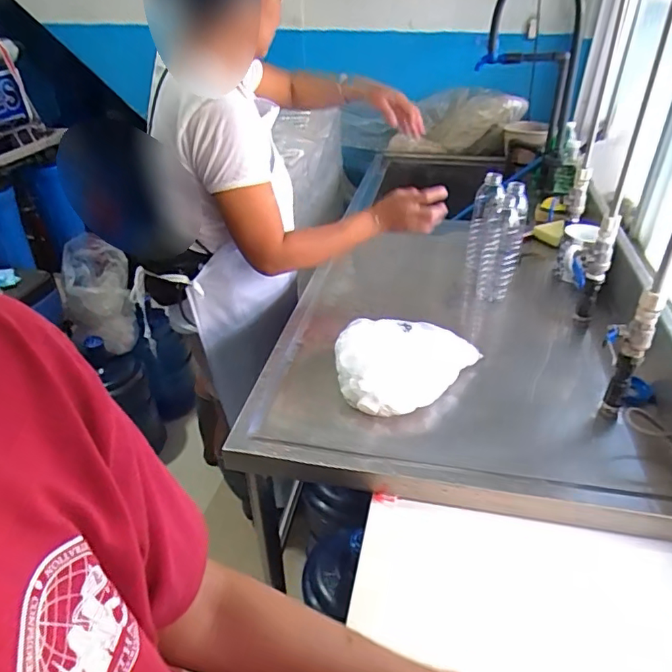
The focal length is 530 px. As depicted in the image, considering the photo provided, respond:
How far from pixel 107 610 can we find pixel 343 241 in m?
0.879

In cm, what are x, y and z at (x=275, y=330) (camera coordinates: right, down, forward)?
(-14.2, -1.2, 123.8)

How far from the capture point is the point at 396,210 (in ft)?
3.336

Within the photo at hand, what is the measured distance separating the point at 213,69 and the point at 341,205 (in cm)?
107.4

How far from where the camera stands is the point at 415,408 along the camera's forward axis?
30.38 inches

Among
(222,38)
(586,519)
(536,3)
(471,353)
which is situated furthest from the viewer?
(536,3)

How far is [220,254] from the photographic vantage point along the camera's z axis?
105.1 centimetres

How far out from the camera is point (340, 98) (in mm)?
1213

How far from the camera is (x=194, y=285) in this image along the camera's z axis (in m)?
1.060

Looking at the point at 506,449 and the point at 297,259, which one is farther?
the point at 297,259

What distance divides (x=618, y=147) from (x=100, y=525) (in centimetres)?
157.8

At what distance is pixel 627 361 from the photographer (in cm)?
72.2

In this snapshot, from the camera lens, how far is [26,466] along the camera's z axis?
22.1 cm

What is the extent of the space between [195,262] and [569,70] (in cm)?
111.3

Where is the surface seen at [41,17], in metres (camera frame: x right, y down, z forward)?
(-1.089, -1.177, 1.946)

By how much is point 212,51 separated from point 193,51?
65 mm

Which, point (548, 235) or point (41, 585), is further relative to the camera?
point (548, 235)

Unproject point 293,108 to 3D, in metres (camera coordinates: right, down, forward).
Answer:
(-0.103, -0.550, 1.270)

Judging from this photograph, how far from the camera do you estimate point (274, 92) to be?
1.239m

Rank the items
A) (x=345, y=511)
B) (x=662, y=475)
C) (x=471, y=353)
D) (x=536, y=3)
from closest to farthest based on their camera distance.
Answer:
(x=662, y=475) → (x=471, y=353) → (x=345, y=511) → (x=536, y=3)

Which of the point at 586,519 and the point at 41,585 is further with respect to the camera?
the point at 586,519

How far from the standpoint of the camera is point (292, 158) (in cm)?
136.2

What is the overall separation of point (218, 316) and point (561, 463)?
0.709m
